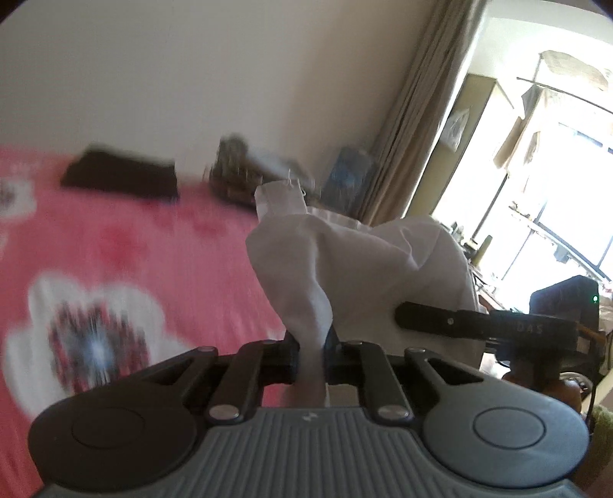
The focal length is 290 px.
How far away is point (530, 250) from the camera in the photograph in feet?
7.818

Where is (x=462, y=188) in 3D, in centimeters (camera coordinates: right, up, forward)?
(112.5, 53.7, 183.5)

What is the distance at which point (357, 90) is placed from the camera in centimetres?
152.7

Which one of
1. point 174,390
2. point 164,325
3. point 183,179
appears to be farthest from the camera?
point 183,179

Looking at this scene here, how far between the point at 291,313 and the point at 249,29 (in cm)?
161.4

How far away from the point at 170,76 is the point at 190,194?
92.8cm

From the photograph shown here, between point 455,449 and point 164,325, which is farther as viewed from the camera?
point 164,325

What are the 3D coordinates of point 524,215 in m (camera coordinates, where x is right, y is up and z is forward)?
(2.340, 0.502, 2.437)

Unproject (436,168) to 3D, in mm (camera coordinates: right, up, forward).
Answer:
(877, 640, 1758)

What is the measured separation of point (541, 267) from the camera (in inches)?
88.50

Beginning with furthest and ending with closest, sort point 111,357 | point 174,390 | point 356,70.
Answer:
point 356,70 > point 111,357 > point 174,390

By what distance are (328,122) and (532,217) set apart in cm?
245.2

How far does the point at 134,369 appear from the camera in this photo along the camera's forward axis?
9.97 inches

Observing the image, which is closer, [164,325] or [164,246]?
[164,325]

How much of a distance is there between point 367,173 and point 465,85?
104.2 centimetres

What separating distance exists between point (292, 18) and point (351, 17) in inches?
14.62

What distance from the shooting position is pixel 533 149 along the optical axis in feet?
6.108

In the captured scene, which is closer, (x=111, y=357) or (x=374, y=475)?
(x=374, y=475)

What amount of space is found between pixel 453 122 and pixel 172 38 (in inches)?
68.22

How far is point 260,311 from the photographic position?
0.428 meters

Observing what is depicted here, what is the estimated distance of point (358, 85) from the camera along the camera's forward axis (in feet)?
4.946

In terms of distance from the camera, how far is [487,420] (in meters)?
0.050

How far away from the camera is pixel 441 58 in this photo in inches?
49.34
